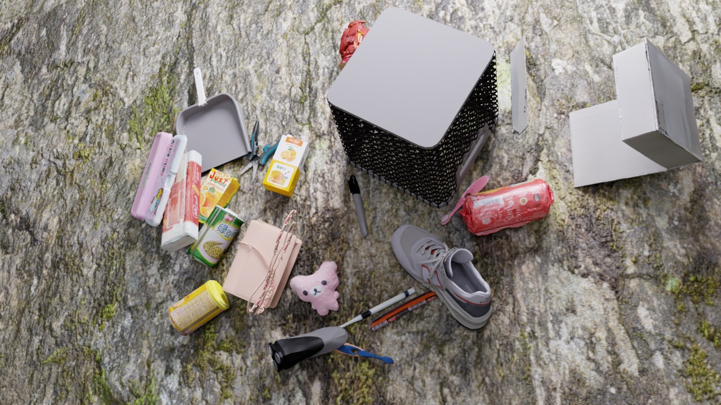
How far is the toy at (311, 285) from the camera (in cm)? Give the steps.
Endpoints: (323, 262), (323, 315)
True size ≈ 10.4 cm
Size in pixels = 315 - 262 = 53 px
Focal length ≈ 520 px
Distance = focal length * true size / size in pixels = 520 * 10.4 / 53 = 102.0 cm
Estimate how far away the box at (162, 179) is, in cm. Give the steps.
Endpoints: (177, 135), (148, 224)
True size ≈ 20.2 cm
Size in pixels = sqrt((177 - 148)^2 + (224 - 135)^2) = 94 px
Distance = focal length * true size / size in pixels = 520 * 20.2 / 94 = 111.7 cm
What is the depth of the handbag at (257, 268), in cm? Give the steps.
Endpoints: (294, 209), (254, 313)
True size ≈ 21.1 cm
Size in pixels = sqrt((294 - 254)^2 + (313 - 209)^2) = 111 px
Distance = focal length * true size / size in pixels = 520 * 21.1 / 111 = 98.8 cm
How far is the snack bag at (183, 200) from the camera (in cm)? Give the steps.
Endpoints: (186, 152), (178, 250)
True size ≈ 20.6 cm
Size in pixels = sqrt((186 - 178)^2 + (250 - 152)^2) = 98 px
Distance = focal length * true size / size in pixels = 520 * 20.6 / 98 = 109.3 cm
